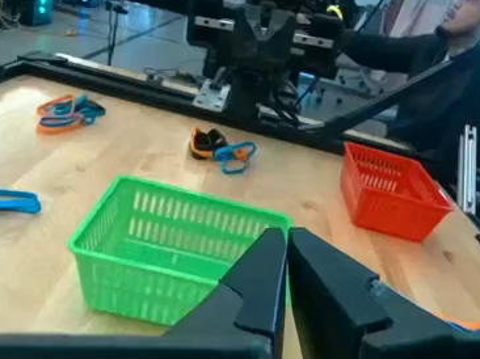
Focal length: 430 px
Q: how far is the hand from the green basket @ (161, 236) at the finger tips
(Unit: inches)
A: 10.8 in
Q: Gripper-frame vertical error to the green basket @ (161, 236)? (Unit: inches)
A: Down: 4.6 in
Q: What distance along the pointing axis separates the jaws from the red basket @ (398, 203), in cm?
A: 34.6 cm
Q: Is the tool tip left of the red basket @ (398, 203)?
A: Yep
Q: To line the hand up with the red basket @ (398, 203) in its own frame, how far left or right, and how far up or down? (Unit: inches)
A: Right: 6.3 in; down: 5.3 in
